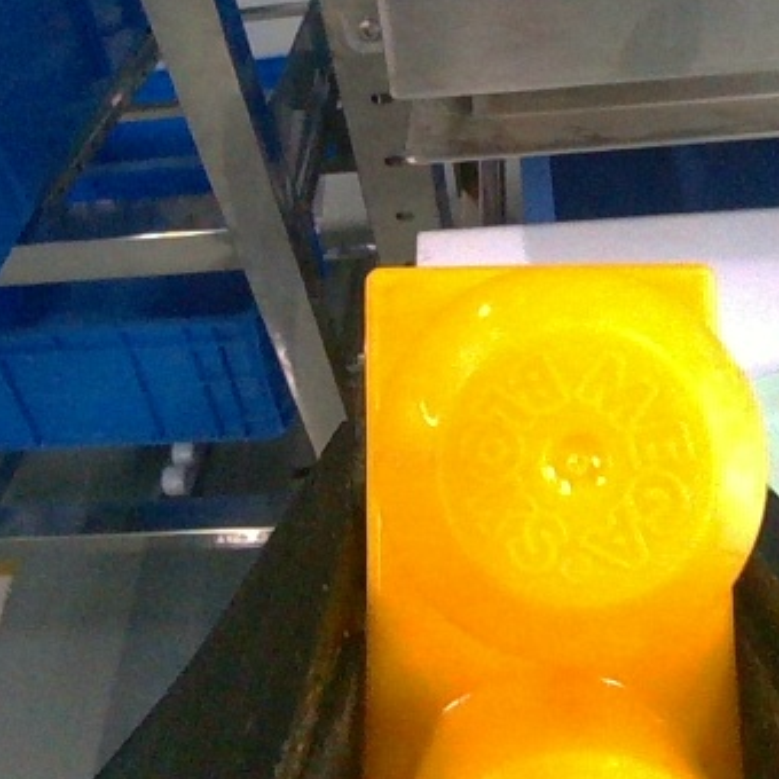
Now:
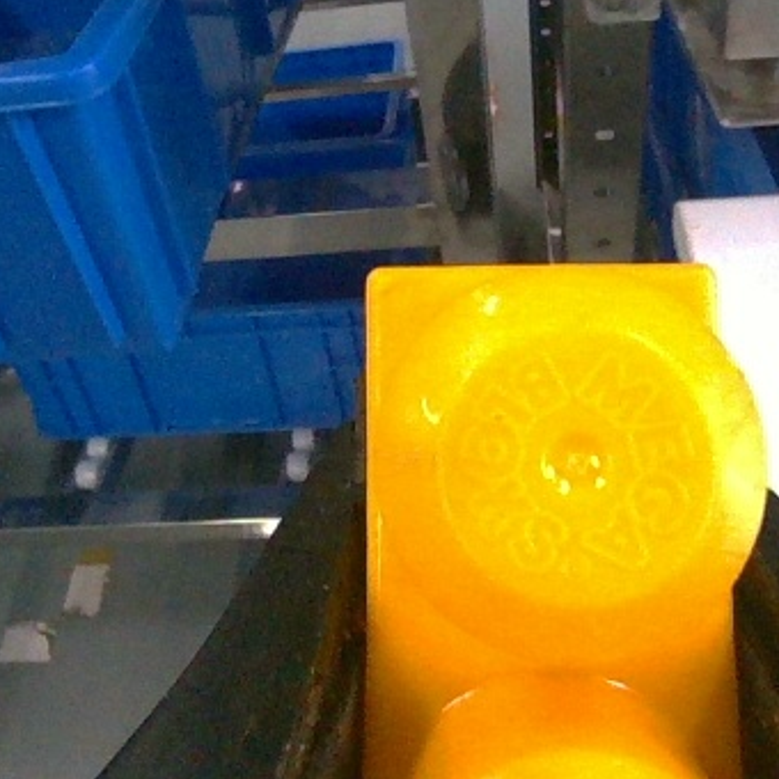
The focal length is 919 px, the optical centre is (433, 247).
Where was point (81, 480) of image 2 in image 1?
out of view
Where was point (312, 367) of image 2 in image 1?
[184, 382]
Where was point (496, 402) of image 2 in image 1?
moved
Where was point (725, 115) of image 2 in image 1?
[416, 152]
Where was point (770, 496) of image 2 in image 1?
on the gripper
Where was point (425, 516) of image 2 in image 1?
moved
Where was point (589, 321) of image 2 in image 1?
moved
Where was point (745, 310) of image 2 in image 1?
hidden
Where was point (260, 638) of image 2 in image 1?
on the gripper
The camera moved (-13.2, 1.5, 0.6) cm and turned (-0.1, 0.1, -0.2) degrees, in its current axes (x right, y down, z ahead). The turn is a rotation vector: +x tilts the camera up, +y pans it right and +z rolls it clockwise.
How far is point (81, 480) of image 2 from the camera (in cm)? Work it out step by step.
In image 1: out of view, so can't triangulate
Depth by eye ≈ 95.2 cm
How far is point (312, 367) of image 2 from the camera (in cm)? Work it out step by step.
In image 1: (184, 382)
Lens distortion: small
With the camera's turn undone = (184, 382) rotated by (0.1, -0.1, 0.2) degrees = (182, 380)
Shift in x = 182 - 312 = -130 px
Pixels from centre = 182 - 433 = -251 px
Depth = (focal length · move right - pixels from centre · move ahead) / shift = (919 · (-13.2) - (-251) · 0.6) / (-130) = (-12130.8 - (-150.6)) / (-130) = -11980.2 / (-130) = 92.2 cm
